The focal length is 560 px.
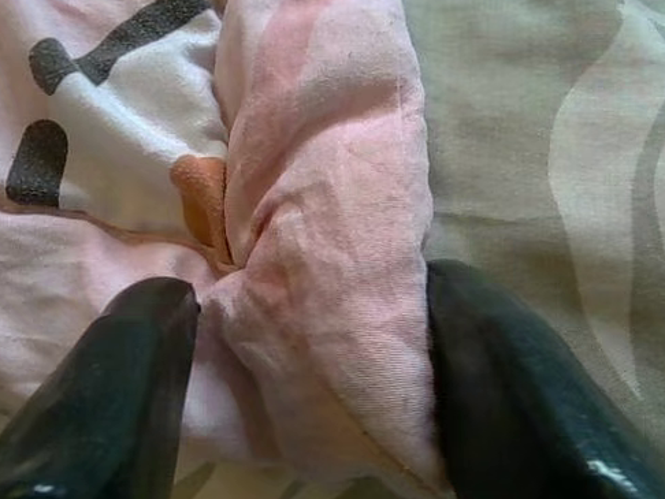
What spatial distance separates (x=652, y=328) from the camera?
0.342ft

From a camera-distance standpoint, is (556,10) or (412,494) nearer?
(412,494)

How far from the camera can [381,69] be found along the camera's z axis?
0.11 meters

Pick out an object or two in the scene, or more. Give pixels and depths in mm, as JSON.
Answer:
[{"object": "padded hem", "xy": [329, 205], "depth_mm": 94}]

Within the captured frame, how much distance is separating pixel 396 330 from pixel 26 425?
0.05 meters

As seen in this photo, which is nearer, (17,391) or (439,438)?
(439,438)

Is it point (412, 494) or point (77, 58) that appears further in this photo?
point (77, 58)

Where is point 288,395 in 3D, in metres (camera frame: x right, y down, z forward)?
(-0.008, 0.025, 0.092)

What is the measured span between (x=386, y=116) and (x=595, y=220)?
0.150 ft

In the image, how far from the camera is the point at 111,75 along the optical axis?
115 mm

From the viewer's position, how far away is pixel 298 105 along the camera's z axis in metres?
0.10

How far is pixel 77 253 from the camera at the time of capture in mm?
106

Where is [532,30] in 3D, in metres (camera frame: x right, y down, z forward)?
(0.044, -0.049, 0.125)

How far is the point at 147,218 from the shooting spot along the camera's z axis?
10.7 centimetres

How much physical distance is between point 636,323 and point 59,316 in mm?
110

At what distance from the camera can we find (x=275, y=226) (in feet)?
0.32

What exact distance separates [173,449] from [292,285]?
0.109 ft

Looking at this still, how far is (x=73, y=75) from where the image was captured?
4.46 inches
